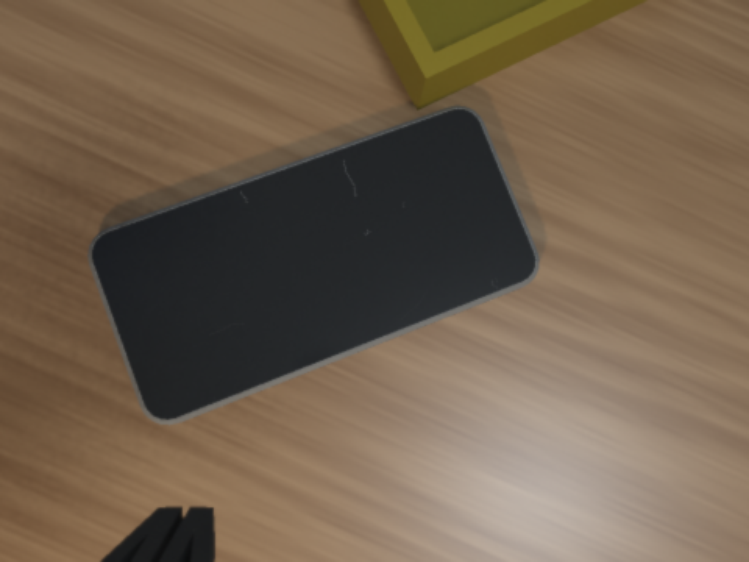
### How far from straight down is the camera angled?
About 8°.

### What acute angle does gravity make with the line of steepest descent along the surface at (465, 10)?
About 90°.

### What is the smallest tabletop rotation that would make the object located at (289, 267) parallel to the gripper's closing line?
About 22°.

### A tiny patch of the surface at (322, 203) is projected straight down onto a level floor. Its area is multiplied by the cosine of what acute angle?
About 0°.

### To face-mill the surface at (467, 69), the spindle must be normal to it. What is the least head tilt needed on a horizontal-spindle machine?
About 0°.

